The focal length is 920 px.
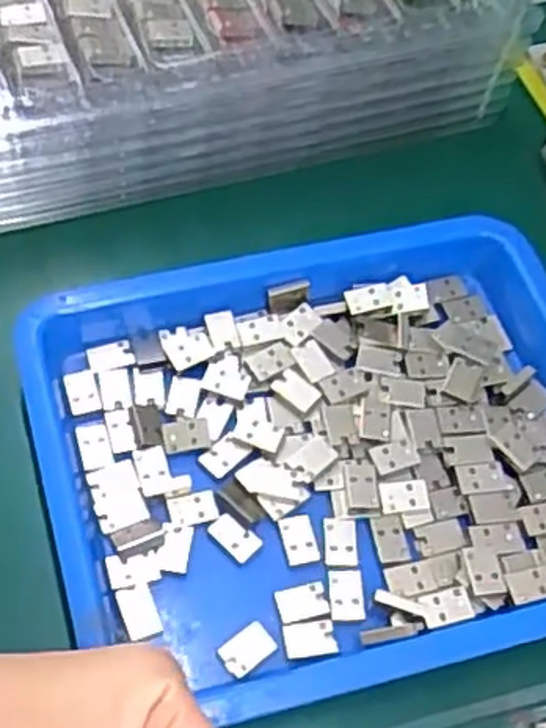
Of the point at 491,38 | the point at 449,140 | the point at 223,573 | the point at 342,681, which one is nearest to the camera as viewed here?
the point at 342,681

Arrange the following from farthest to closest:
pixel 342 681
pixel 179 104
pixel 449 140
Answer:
pixel 449 140
pixel 179 104
pixel 342 681

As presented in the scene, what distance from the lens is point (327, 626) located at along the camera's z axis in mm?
320

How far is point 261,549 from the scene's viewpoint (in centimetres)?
33.2

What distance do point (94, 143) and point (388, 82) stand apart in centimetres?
13.3

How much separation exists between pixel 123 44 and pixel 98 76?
2.2 cm

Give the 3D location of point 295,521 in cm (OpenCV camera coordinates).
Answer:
(0.8, 5.8, 33.8)

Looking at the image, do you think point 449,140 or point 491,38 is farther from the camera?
point 449,140

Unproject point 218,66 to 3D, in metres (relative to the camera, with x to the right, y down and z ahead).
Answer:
(-0.023, -0.125, 0.392)

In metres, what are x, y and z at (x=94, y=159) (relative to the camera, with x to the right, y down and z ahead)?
(-0.074, -0.085, 0.383)

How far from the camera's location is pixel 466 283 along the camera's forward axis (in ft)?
1.331

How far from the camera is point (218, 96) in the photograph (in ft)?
1.256

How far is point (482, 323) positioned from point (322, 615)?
0.481ft

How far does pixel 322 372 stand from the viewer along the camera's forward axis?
1.218ft

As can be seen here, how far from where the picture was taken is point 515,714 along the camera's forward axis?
1.030 feet

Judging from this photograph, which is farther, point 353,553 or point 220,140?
point 220,140

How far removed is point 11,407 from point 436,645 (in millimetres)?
185

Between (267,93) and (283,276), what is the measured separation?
7.8 cm

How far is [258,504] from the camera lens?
340mm

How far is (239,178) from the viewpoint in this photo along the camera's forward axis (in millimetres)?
431

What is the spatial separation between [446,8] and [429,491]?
0.707 ft

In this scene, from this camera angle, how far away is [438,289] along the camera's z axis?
402 millimetres
